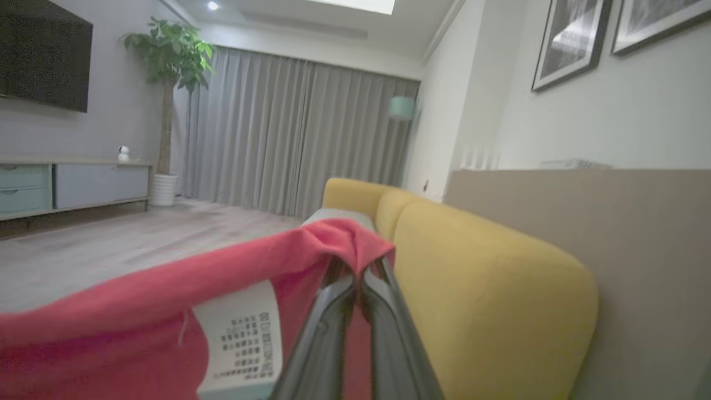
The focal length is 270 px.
Ranking the surface at (x=396, y=15) and the surface at (x=288, y=195) by depth, the farther comes out as the surface at (x=288, y=195).
The camera sees the surface at (x=209, y=176) at a depth of 3.84 m.
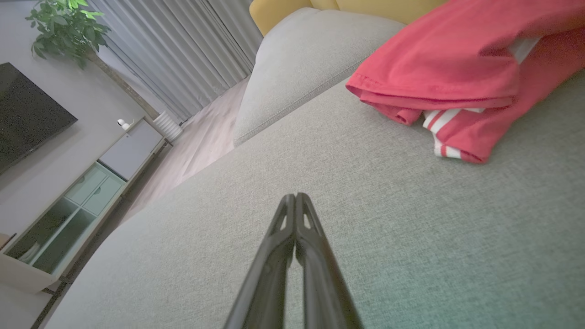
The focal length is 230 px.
Ranking the surface at (x=100, y=76) and the surface at (x=99, y=211) by depth, the farther comes out as the surface at (x=100, y=76).
The camera sees the surface at (x=419, y=156) at a depth of 0.18 m.
